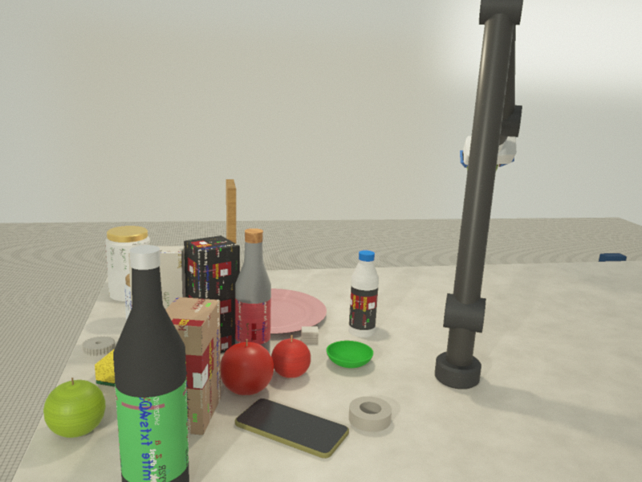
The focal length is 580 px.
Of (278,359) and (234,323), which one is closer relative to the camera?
(278,359)

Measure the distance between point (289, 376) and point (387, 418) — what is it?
185 mm

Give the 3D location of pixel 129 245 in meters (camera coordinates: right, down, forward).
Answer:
(-0.392, 0.009, 1.178)

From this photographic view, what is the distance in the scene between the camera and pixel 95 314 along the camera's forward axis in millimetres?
1154

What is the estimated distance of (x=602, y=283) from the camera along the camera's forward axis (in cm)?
145.6

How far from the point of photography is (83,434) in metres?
0.760

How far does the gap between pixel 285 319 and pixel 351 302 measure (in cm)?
15.0

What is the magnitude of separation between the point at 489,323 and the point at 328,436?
53.5 cm

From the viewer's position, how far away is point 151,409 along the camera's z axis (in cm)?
60.8

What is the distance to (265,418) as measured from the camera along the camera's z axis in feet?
2.692

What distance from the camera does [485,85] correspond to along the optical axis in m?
0.877

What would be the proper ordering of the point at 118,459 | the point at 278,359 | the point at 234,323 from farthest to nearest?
1. the point at 234,323
2. the point at 278,359
3. the point at 118,459

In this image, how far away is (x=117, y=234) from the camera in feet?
3.864

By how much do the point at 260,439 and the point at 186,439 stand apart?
0.502 feet

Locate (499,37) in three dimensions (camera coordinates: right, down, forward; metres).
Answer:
(0.269, -0.306, 0.865)

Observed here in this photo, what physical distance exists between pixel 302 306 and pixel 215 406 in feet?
1.319

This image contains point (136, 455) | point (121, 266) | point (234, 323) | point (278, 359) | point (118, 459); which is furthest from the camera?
point (121, 266)

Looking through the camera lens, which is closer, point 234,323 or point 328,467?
point 328,467

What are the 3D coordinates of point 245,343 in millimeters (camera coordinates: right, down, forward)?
(-116, 159, 892)

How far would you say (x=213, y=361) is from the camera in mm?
821

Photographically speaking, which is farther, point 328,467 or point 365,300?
point 365,300

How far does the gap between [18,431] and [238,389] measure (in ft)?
6.099

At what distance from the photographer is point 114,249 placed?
1179mm
